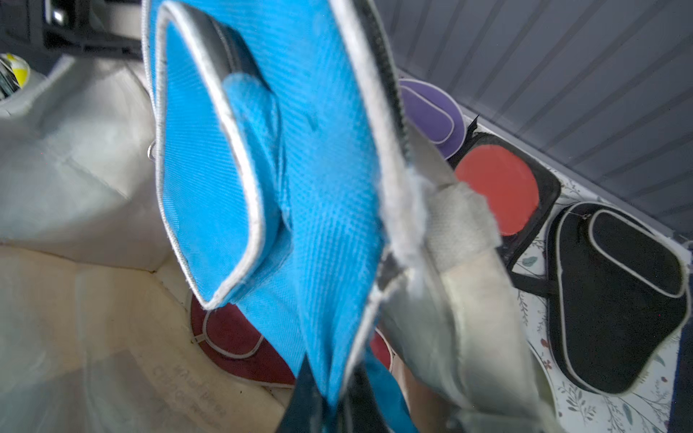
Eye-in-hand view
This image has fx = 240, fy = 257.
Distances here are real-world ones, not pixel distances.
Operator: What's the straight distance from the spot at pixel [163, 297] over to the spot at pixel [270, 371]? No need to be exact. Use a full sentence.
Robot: The spot at pixel [163, 297] and the spot at pixel [270, 371] are 18 centimetres apart.
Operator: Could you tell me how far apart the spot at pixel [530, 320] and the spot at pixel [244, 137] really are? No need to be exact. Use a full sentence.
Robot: The spot at pixel [530, 320] and the spot at pixel [244, 137] are 47 centimetres apart.
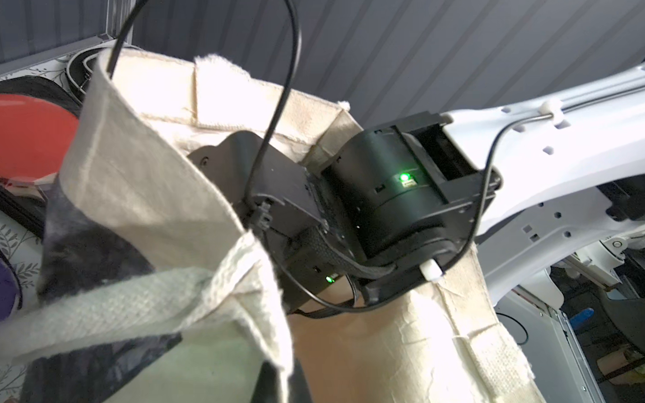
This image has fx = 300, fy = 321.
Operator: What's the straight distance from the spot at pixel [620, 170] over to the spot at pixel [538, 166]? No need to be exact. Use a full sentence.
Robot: The spot at pixel [620, 170] and the spot at pixel [538, 166] are 7 centimetres apart.
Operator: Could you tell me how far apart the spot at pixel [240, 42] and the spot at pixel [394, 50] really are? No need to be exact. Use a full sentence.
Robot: The spot at pixel [240, 42] and the spot at pixel [394, 50] are 31 centimetres apart.
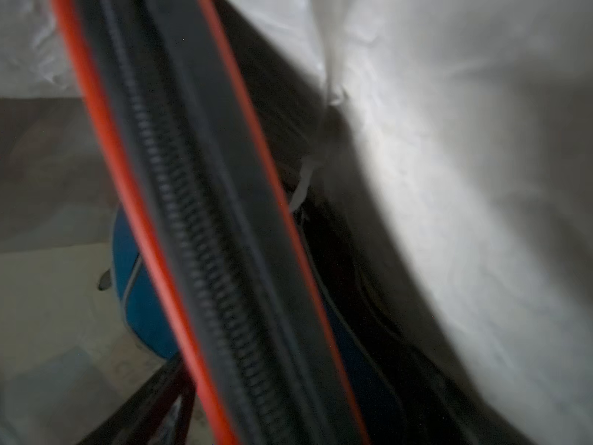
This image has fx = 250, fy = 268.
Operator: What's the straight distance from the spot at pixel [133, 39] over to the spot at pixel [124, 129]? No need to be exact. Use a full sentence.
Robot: The spot at pixel [133, 39] and the spot at pixel [124, 129] are 2 centimetres apart.
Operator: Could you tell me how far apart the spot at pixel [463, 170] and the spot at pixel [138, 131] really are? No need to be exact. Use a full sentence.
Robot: The spot at pixel [463, 170] and the spot at pixel [138, 131] are 6 centimetres apart.
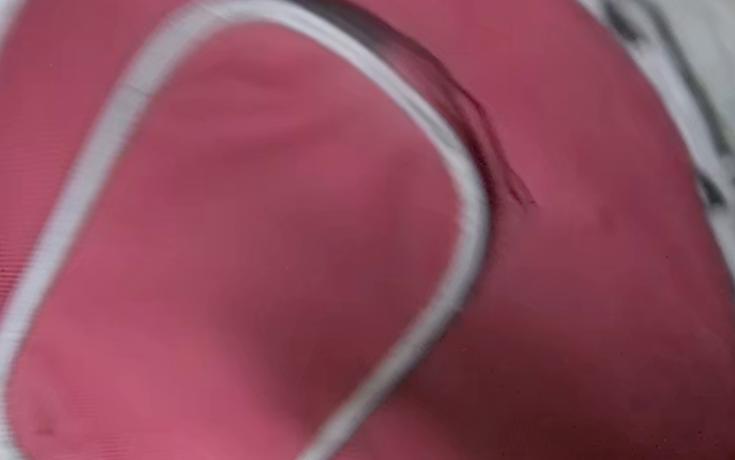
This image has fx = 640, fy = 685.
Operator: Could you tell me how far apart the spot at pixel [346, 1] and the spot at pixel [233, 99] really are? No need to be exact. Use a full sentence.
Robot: The spot at pixel [346, 1] and the spot at pixel [233, 99] are 3 centimetres apart.
